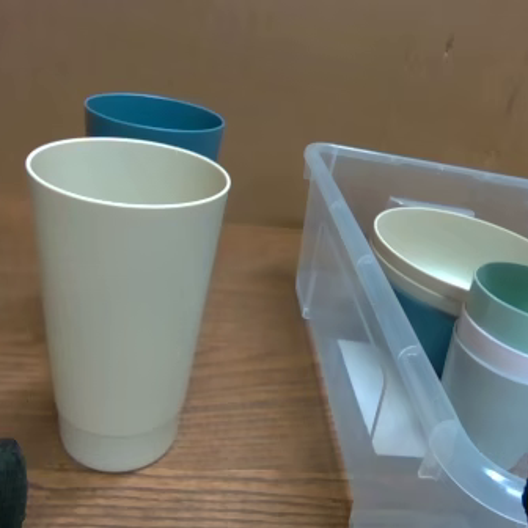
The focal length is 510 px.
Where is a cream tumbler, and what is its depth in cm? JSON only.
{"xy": [109, 269], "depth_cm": 21.0}
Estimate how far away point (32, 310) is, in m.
0.40
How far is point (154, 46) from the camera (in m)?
0.51
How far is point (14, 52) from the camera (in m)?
0.50
